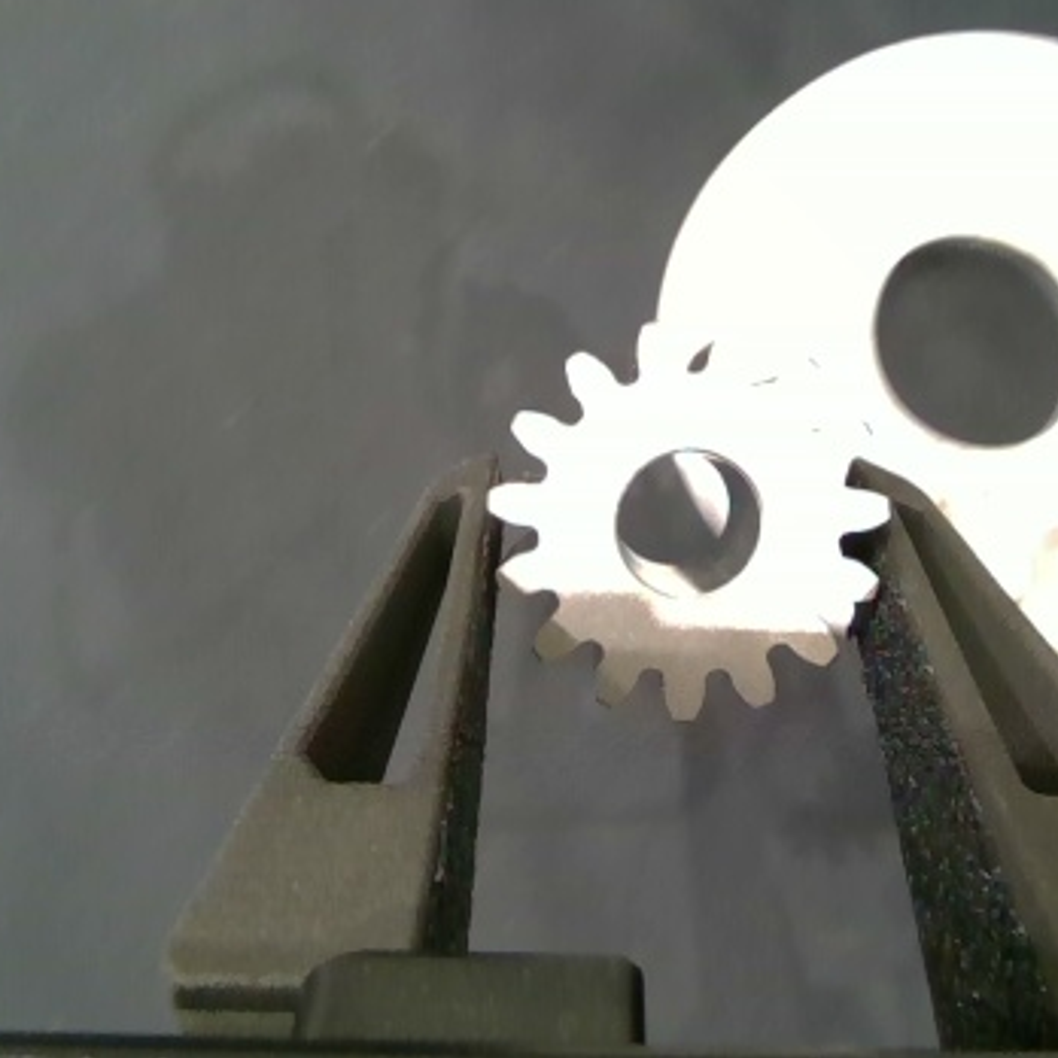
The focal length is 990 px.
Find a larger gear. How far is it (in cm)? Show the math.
Position in the image: (685, 633)
Endpoints: (537, 483), (860, 600)
Apparent size = √((860 - 537)² + (600 - 483)²) = 344 px
Real size ≈ 3.6 cm
Depth = focal length × real size / apparent size = 990 × 3.6 / 344 = 10.4 cm
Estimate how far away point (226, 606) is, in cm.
22.7
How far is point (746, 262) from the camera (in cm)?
22.5
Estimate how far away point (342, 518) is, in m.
0.227
